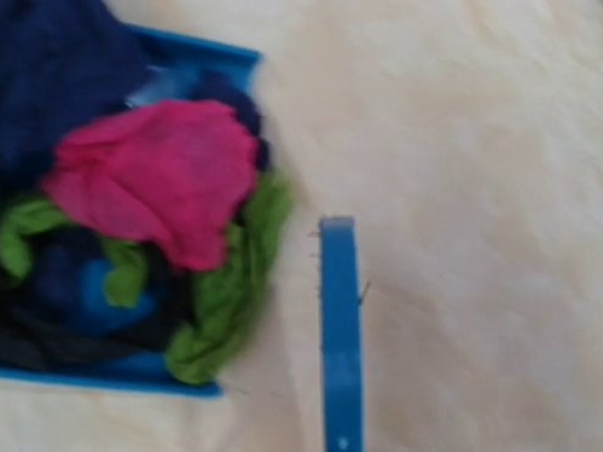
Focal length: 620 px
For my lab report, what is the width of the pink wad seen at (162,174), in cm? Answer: My estimate is 5.4 cm.
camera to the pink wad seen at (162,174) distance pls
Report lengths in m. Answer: The pink wad seen at (162,174) sits about 0.181 m away.
